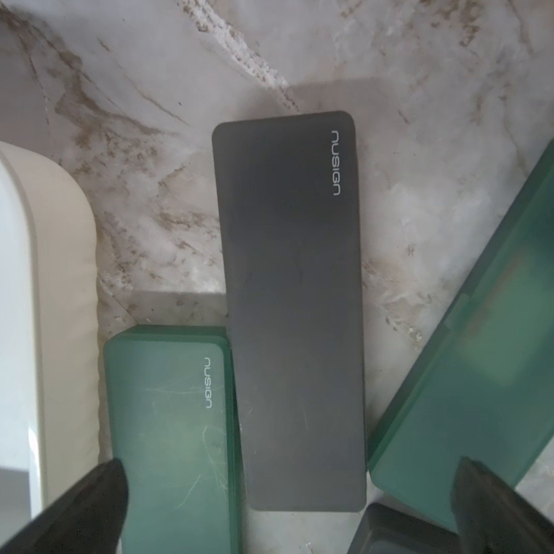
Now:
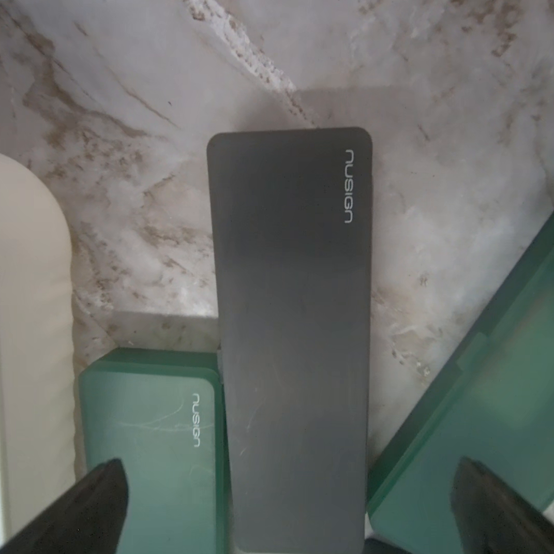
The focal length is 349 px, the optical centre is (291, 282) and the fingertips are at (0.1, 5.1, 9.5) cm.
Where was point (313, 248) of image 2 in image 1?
[307, 220]
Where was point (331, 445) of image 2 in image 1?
[331, 404]
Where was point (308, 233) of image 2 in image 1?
[302, 207]
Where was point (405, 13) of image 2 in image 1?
[381, 15]
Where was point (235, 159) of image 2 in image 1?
[235, 145]
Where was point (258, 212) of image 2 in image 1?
[257, 191]
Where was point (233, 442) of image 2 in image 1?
[242, 403]
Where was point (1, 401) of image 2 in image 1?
[41, 376]
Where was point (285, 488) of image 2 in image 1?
[291, 447]
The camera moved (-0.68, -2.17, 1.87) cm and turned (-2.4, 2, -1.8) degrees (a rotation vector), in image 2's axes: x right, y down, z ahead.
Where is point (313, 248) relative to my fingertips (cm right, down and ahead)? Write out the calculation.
Match in image 1: (307, 220)
Lens distortion: small
Corrected for the turn = (307, 220) rotated by (2.4, -2, 1.8) degrees = (297, 205)
Parallax in y = 205 - 248 = -43 px
Pixels from centre = 205 - 282 = -77 px
Depth = (focal length × move down - pixels from centre × move ahead) / parallax = (349 × (-2.17) - (-77) × 1.87) / (-43) = (-757.33 - (-143.99)) / (-43) = -613.34 / (-43) = 14.3 cm
Right of the camera = (x - centre x) × depth / focal length = (313 - 291) × 14.3 / 349 = 0.9 cm
Down from the camera = (y - centre y) × depth / focal length = (248 - 282) × 14.3 / 349 = -1.4 cm
Offset = (right, down, depth) - fingertips = (0.9, -1.4, 14.3) - (0.1, 5.1, 9.5) = (0.8, -6.5, 4.8) cm
Between the fingers? no
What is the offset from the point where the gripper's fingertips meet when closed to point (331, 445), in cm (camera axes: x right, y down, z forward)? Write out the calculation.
Match in image 1: (331, 404)
Lens distortion: small
Corrected for the turn = (331, 404) rotated by (2.4, -2, 1.8) degrees = (315, 388)
Parallax in y = 388 - 445 = -57 px
Pixels from centre = 388 - 282 = 106 px
Depth = (focal length × move down - pixels from centre × move ahead) / parallax = (349 × (-2.17) - 106 × 1.87) / (-57) = (-757.33 - 198.22) / (-57) = -955.55 / (-57) = 16.8 cm
Right of the camera ≈ 1.9 cm
Down from the camera ≈ 7.3 cm
Offset = (right, down, depth) - fingertips = (1.9, 7.3, 16.8) - (0.1, 5.1, 9.5) = (1.8, 2.2, 7.3) cm
Between the fingers? no
